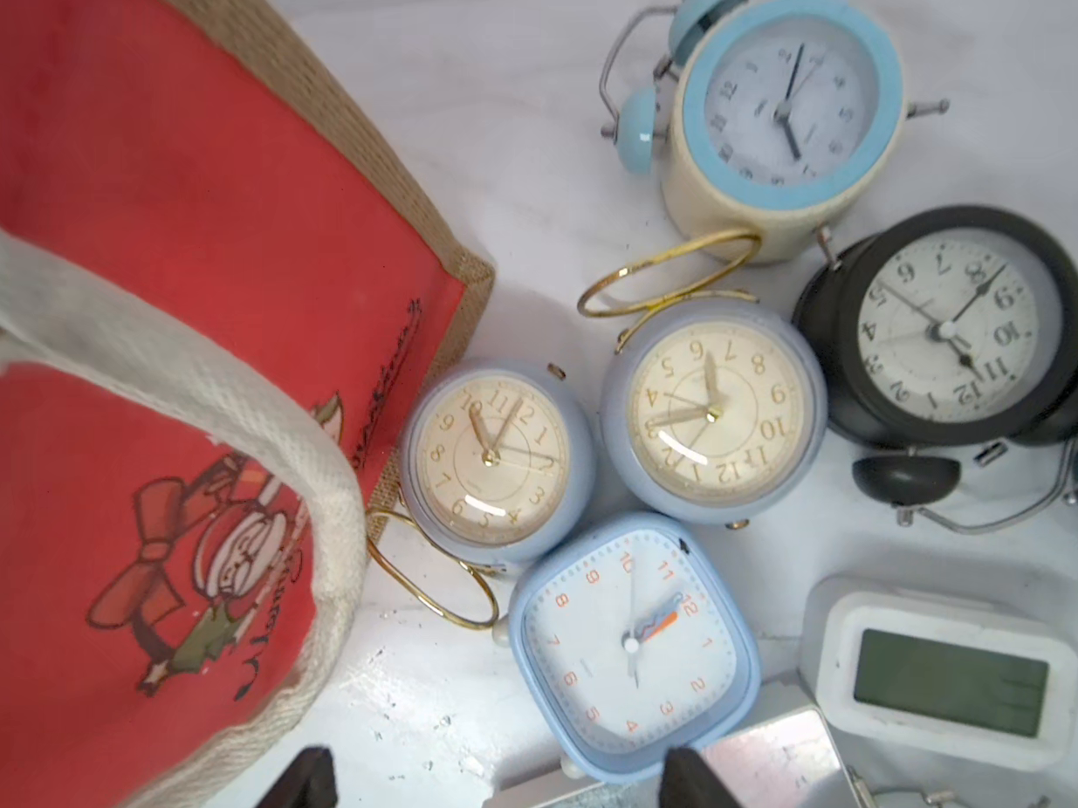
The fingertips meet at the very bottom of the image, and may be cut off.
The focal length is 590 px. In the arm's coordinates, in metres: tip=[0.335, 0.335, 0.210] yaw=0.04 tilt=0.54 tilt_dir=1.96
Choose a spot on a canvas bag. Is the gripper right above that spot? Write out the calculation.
Canvas bag: at (39, 315)
Going straight down, the gripper lands at: (571, 598)
Gap right in the image ≈ -0.069 m
Gap up in the image ≈ 0.070 m
Image right, in the arm's axes = (cos(yaw), sin(yaw)) = (cos(0.04), sin(0.04)) = (0.999, 0.040)
Image up, in the arm's axes = (-sin(yaw), cos(yaw)) = (-0.040, 0.999)
Move = gap right × image right + gap up × image up = -0.069 × (0.999, 0.040) + 0.070 × (-0.040, 0.999) = (-0.072, 0.067) m
Goal = tip + move = (0.335, 0.335) + (-0.072, 0.067) = (0.263, 0.402) m
Distance to move = √((-0.072)² + 0.067²) = 0.098 m
Lined up (within 0.02 m)? 0.098 ≥ 0.02, so no
